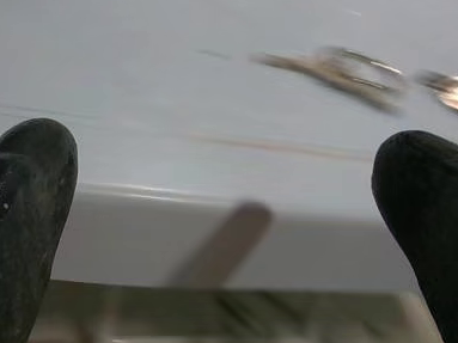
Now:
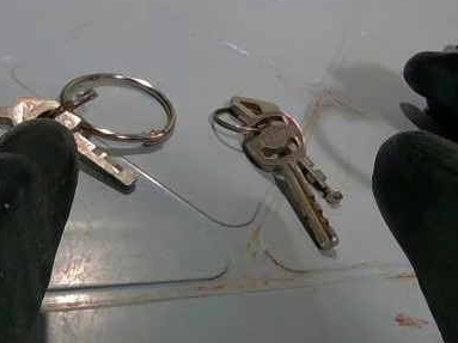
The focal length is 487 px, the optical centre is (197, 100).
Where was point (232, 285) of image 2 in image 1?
out of view
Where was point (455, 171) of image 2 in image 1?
on the gripper
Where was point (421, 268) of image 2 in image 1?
on the gripper
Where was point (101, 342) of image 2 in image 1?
out of view
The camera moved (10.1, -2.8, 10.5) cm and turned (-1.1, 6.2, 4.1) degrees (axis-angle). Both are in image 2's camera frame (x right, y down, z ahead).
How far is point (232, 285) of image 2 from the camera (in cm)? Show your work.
Match in image 1: out of view, so can't triangulate
Depth ≈ 12.7 cm
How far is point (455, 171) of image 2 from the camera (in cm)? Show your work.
Match in image 1: it moves with the camera, so can't triangulate
Depth ≈ 7.8 cm
